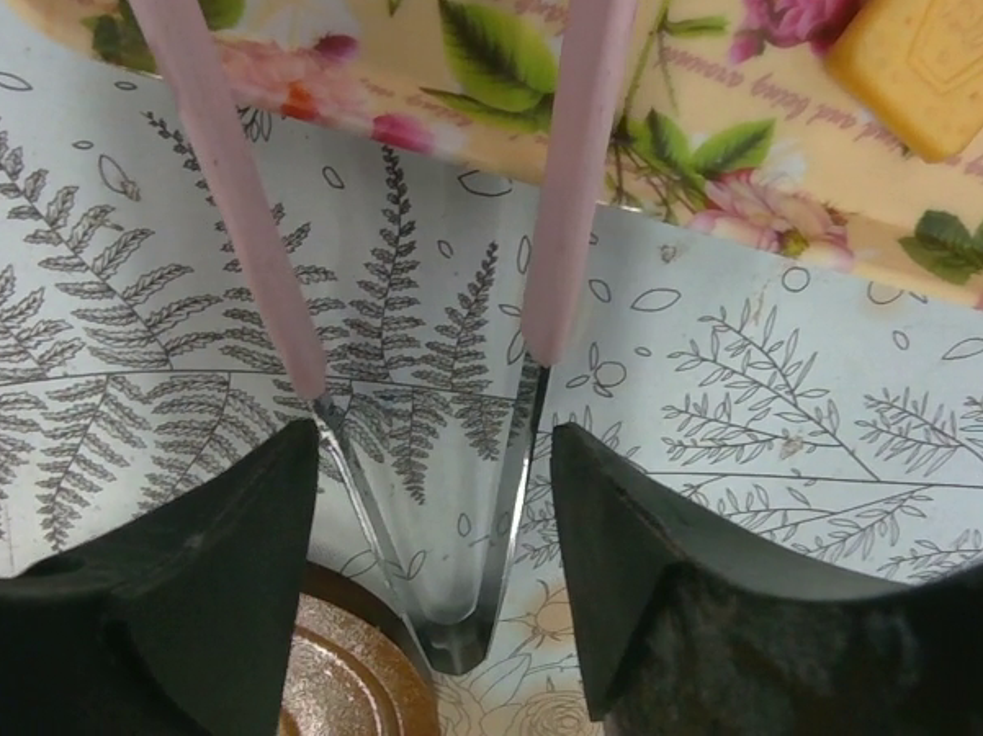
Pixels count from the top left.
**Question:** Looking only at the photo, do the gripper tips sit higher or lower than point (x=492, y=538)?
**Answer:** higher

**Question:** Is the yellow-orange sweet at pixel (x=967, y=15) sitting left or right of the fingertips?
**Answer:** right

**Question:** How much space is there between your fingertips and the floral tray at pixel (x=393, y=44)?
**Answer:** 77 mm

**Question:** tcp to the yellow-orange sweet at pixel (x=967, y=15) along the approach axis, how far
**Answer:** 44 mm

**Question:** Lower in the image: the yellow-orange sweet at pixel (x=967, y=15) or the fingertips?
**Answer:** the fingertips

